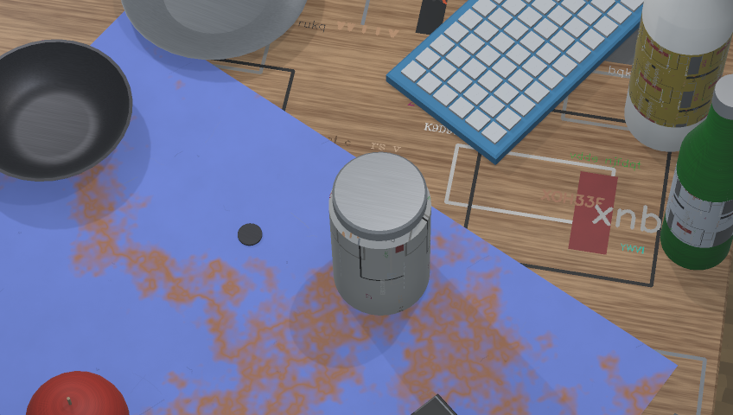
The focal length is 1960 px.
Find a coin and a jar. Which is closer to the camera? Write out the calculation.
Coin: at (250, 234), depth: about 167.4 cm
Jar: at (380, 233), depth: about 151.5 cm
Compare the depths: 151.5 < 167.4
Answer: jar
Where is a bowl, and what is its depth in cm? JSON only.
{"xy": [60, 109], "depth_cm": 173.9}
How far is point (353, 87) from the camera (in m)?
1.75
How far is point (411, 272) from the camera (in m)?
1.58
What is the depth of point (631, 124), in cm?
171.1
